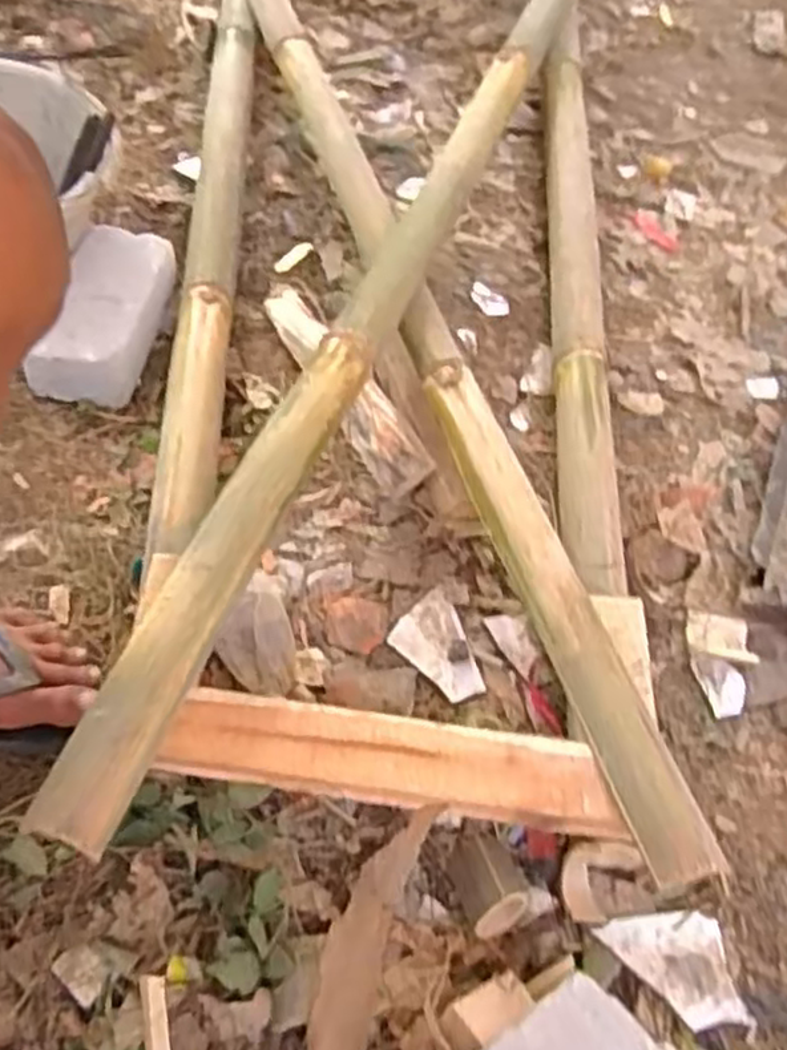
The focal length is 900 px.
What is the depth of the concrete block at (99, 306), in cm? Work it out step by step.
Edges: (148, 232), (70, 402)
True span ≈ 20.1 cm
Apparent span = √((148 − 70)² + (402 − 232)²) = 187 px
Distance = focal length × true span / apparent span = 900 × 20.1 / 187 = 96.7 cm
